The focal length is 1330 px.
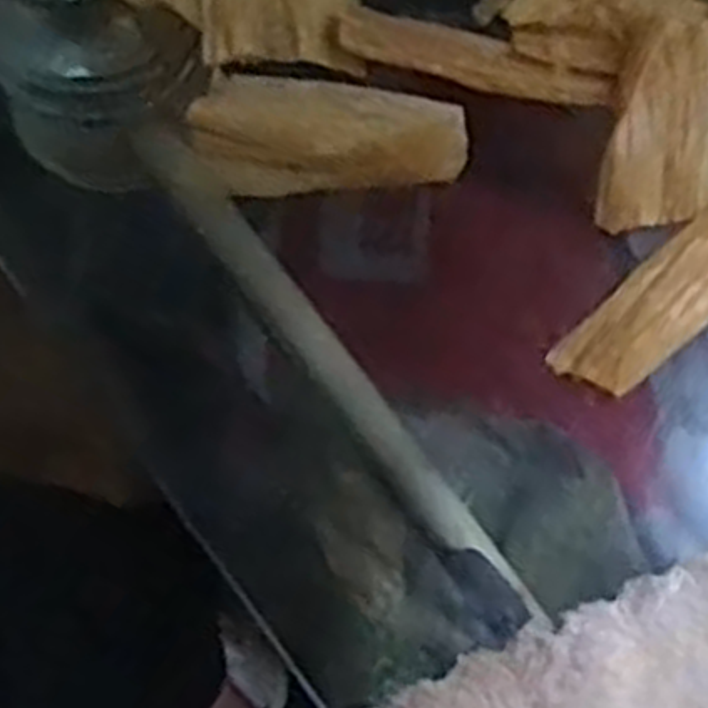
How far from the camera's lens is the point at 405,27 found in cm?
36.7

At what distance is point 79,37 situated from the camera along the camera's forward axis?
0.416 metres

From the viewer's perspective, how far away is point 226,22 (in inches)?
14.35

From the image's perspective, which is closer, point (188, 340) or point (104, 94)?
point (104, 94)

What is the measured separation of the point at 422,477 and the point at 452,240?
176mm

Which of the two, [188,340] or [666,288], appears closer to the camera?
[666,288]

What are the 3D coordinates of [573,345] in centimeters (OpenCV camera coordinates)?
(5.6, -0.2, 34.3)

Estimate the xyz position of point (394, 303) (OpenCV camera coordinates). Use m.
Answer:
(0.018, -0.022, 0.594)

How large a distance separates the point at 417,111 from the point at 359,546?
27.7 cm

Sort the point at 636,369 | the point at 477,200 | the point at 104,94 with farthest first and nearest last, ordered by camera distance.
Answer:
the point at 477,200 > the point at 104,94 > the point at 636,369

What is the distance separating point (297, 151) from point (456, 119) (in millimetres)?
43

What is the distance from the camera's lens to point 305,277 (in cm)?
60.3

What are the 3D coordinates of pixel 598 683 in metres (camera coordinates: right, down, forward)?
(0.058, 0.078, 0.319)

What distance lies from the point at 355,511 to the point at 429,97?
0.266 m

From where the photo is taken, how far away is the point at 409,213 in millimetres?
593

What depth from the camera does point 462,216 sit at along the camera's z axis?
1.912 feet

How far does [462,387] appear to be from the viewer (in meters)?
0.582

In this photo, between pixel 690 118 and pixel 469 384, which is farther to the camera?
pixel 469 384

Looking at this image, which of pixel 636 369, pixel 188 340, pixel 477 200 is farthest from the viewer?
pixel 188 340

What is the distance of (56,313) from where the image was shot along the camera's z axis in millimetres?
656

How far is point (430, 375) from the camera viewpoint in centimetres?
58.6

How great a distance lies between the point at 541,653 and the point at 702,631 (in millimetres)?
39
